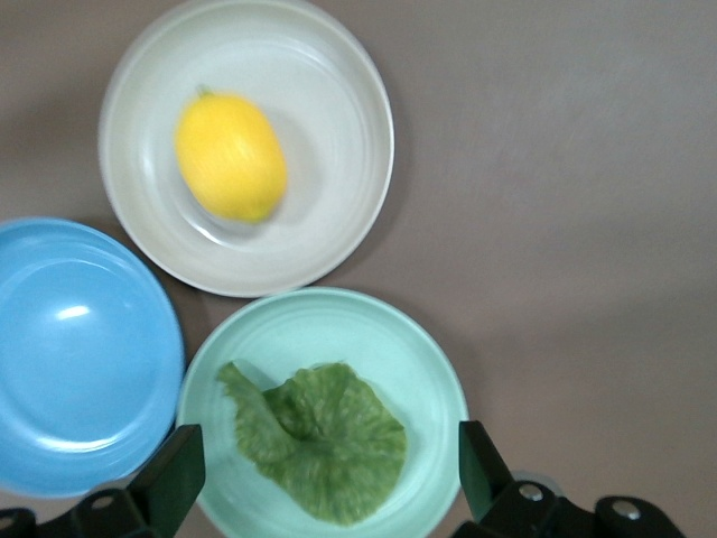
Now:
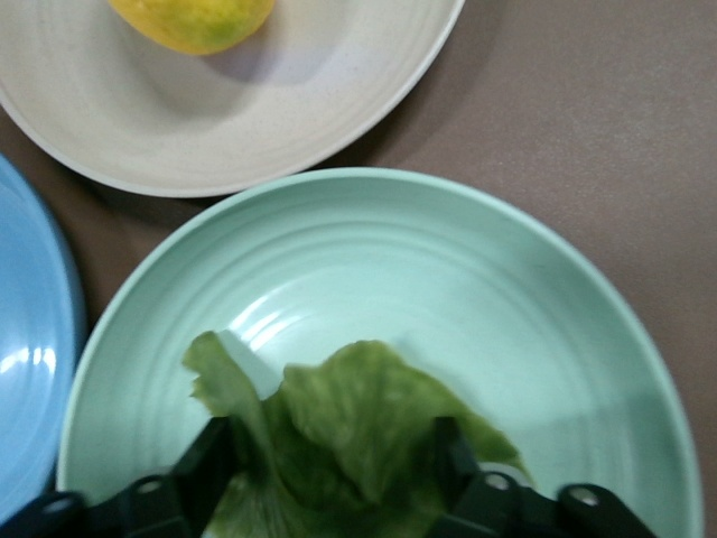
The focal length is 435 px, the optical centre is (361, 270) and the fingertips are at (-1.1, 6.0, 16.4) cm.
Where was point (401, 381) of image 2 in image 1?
[354, 385]
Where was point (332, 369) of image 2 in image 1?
[321, 373]
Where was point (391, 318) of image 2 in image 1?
[347, 353]
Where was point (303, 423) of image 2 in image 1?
[299, 397]
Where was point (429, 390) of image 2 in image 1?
[366, 392]
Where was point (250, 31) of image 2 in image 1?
[271, 205]
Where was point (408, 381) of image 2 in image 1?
[357, 386]
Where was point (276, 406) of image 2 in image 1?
[284, 390]
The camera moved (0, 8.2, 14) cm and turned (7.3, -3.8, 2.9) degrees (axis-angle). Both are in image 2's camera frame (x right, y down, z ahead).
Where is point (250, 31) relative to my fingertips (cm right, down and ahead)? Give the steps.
Match in image 1: (271, 205)
Lens distortion: small
With the camera's turn undone = (271, 205) rotated by (-7.3, 3.8, -2.9) degrees = (300, 265)
Disparity in y = 265 - 31 = 234 px
Pixels from centre = 265 - 270 = -5 px
Depth = (focal length · move down - pixels from centre · move ahead) / disparity = (435 · 8.2 - (-5) · 14) / 234 = (3567 - (-70)) / 234 = 3637 / 234 = 15.5 cm
Right of the camera = (x - centre x) · depth / focal length = (250 - 361) · 15.5 / 435 = -4.0 cm
Down from the camera = (y - centre y) · depth / focal length = (31 - 270) · 15.5 / 435 = -8.5 cm
Offset = (right, down, depth) - fingertips = (-4.0, -8.5, 15.5) - (-1.1, 6.0, 16.4) = (-2.9, -14.5, -0.9) cm
Would the fingertips close on that exact spot? no
